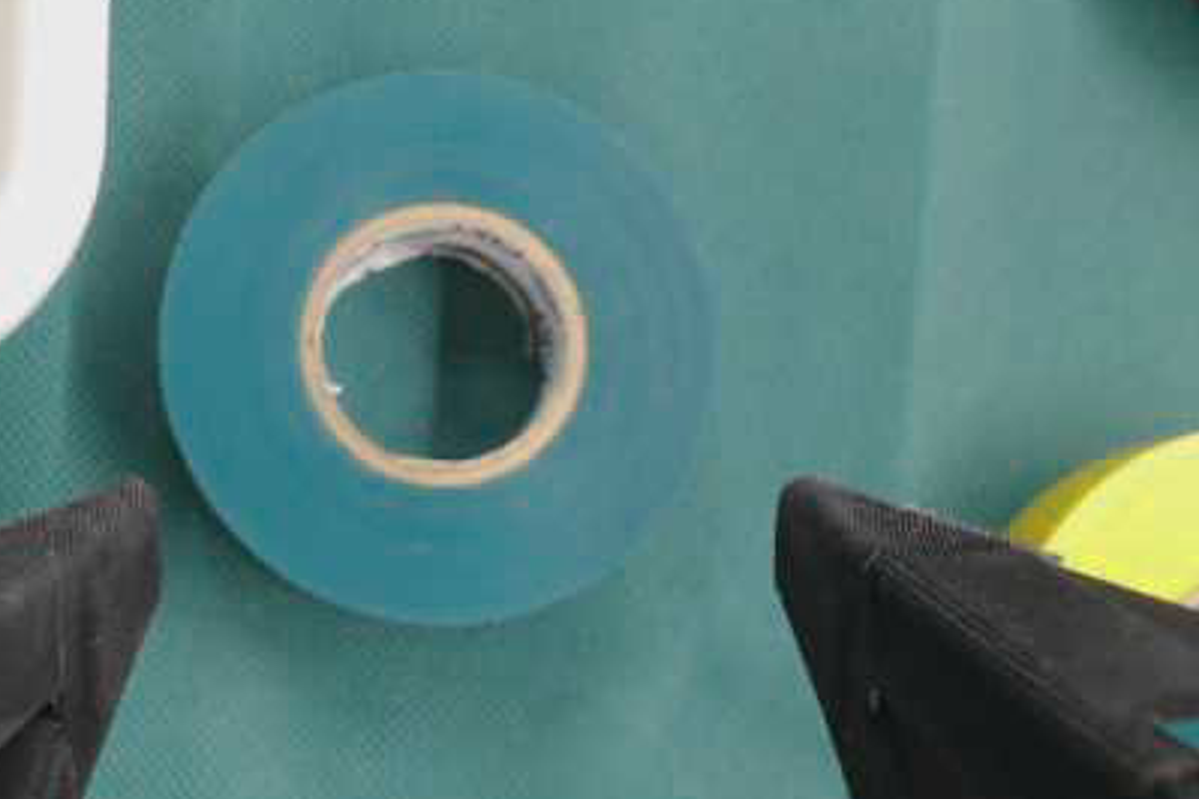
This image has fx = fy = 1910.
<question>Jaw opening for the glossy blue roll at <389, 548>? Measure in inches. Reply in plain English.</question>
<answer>The glossy blue roll at <389, 548> has a width of 2.8 in.</answer>
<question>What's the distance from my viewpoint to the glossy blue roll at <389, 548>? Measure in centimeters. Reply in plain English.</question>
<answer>The glossy blue roll at <389, 548> lies at roughly 24.3 cm from the camera.</answer>
